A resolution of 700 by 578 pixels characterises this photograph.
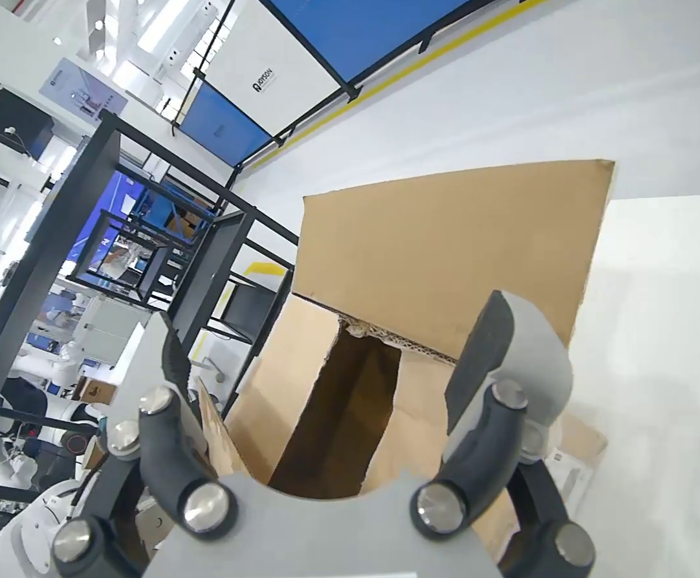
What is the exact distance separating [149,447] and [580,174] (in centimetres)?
21.0

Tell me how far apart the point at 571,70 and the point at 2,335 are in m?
1.952

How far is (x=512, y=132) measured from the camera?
50.45 inches

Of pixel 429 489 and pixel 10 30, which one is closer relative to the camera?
pixel 429 489

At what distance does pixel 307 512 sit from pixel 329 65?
2.912 m

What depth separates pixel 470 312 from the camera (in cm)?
19.7

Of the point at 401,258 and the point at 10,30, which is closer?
the point at 401,258

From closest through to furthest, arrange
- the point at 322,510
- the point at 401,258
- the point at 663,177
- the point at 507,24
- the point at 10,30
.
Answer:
the point at 322,510 < the point at 401,258 < the point at 663,177 < the point at 507,24 < the point at 10,30

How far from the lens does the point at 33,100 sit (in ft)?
8.289

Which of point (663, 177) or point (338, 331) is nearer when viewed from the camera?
point (338, 331)

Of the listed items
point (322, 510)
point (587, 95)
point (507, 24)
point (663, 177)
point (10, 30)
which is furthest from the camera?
point (10, 30)

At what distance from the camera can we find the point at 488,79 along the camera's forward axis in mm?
1541

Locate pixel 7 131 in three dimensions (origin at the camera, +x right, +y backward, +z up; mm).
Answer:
(-3112, -2457, 1431)

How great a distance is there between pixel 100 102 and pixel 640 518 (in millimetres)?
4196

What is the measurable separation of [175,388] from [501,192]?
0.635 feet

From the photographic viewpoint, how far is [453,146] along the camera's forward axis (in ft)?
4.859

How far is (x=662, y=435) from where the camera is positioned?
231mm

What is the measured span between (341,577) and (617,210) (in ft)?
1.332

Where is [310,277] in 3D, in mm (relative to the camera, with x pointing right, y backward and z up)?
(-46, -342, 8)

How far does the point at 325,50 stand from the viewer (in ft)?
7.456

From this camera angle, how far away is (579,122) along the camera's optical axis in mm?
1091

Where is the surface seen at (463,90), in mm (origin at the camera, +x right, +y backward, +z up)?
(601, -1631, 1048)

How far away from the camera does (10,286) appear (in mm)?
507
